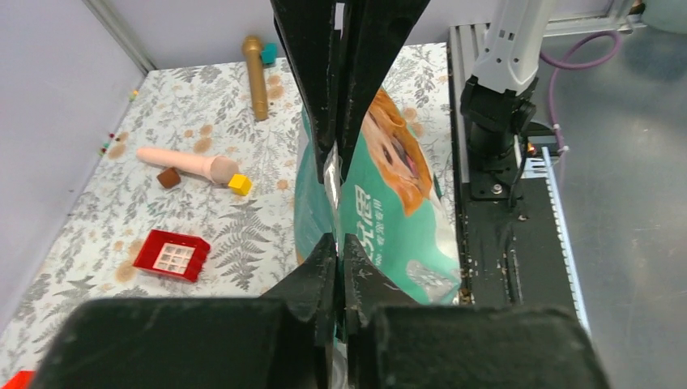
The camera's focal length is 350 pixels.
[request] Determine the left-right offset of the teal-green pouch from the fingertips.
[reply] 3.0 cm to the right
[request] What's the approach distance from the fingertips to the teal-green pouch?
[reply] Approx. 5.2 cm
